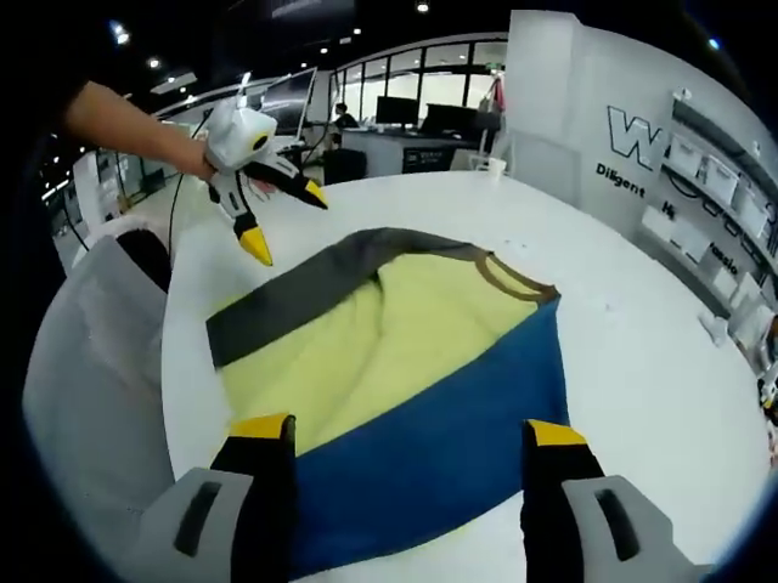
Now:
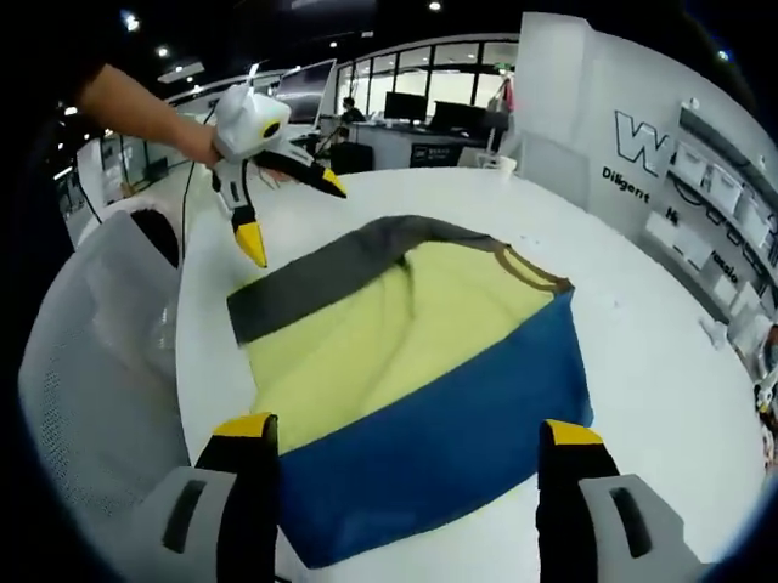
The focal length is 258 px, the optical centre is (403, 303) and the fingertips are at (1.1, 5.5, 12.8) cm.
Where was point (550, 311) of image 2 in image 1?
[533, 322]
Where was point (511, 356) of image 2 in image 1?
[490, 371]
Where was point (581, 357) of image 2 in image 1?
[563, 370]
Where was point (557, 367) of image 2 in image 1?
[539, 380]
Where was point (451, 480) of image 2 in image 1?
[436, 496]
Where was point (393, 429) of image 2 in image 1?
[372, 445]
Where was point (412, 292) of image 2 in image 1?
[383, 308]
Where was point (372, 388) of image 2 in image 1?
[339, 409]
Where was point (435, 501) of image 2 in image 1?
[421, 516]
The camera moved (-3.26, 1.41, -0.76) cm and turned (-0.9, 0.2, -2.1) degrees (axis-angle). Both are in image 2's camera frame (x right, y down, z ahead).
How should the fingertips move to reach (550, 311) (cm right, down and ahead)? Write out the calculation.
In image 1: (533, 322)
Lens distortion: too large to triangulate
Estimated depth ≈ 28.3 cm
Right of the camera ≈ 18.1 cm
Down from the camera ≈ 1.0 cm
Offset = (right, down, depth) - fingertips = (18.1, 1.0, 28.3) - (1.1, 5.5, 12.8) = (17.0, -4.5, 15.5) cm
If I closed now, would that point be between the fingertips? no
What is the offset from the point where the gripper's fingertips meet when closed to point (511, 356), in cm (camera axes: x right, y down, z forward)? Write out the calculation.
In image 1: (490, 371)
Lens distortion: too large to triangulate
Estimated depth ≈ 24.0 cm
Right of the camera ≈ 10.8 cm
Down from the camera ≈ 5.4 cm
Offset = (right, down, depth) - fingertips = (10.8, 5.4, 24.0) - (1.1, 5.5, 12.8) = (9.7, -0.1, 11.2) cm
If I closed now, would that point be between the fingertips? no
